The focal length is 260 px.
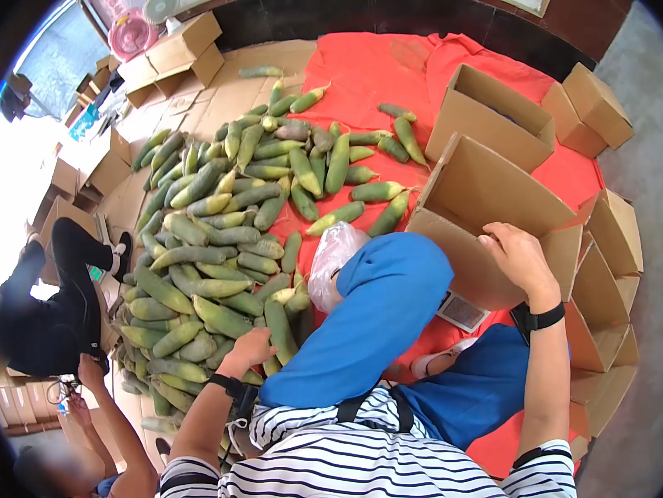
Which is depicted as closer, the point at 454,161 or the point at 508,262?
the point at 508,262

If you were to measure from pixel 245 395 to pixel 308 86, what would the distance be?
46.14 inches

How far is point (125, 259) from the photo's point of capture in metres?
0.87

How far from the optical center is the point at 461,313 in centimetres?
64.4

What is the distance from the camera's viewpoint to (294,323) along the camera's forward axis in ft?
2.34

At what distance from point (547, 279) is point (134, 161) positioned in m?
1.67

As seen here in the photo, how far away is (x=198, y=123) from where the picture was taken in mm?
1052

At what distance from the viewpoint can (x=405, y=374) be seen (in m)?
0.67

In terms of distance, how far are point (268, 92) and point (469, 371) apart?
1333 mm

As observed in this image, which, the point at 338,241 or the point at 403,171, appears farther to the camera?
the point at 403,171

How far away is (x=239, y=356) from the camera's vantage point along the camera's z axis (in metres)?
0.40

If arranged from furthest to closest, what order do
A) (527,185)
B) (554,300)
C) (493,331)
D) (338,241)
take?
(338,241) → (493,331) → (527,185) → (554,300)

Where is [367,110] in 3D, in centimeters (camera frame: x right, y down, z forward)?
(13.7, -56.1, 92.0)

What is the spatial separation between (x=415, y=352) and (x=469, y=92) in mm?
844

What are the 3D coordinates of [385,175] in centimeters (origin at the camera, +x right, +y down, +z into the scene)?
(18.4, -25.5, 84.4)

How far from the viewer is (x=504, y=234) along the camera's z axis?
1.023ft

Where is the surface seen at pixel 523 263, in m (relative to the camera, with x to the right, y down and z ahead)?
(0.262, 0.017, 0.276)

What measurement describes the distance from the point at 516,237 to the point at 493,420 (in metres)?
0.29

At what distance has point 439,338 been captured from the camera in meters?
0.68

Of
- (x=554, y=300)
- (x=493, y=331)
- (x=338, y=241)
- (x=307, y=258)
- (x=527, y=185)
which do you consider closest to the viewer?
(x=554, y=300)

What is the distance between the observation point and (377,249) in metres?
0.34

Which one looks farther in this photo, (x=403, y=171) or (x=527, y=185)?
(x=403, y=171)

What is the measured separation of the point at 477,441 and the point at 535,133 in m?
1.10
